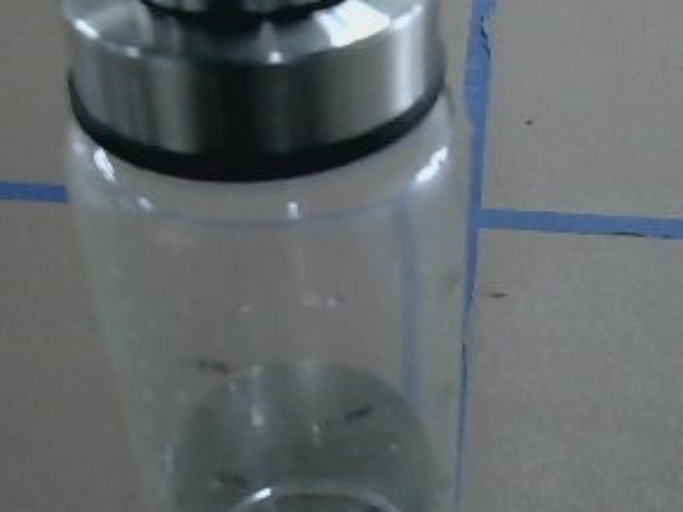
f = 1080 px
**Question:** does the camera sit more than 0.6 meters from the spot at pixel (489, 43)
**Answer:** No.

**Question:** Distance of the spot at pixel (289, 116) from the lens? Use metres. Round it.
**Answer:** 0.14 meters.

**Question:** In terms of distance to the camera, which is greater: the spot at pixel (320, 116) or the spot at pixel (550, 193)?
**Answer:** The spot at pixel (550, 193).

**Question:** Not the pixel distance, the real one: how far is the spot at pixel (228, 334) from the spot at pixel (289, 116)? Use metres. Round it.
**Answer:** 0.04 meters.

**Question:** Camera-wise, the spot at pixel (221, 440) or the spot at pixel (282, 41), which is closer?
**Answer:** The spot at pixel (282, 41).

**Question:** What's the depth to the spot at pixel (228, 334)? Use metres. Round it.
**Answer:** 0.16 meters.

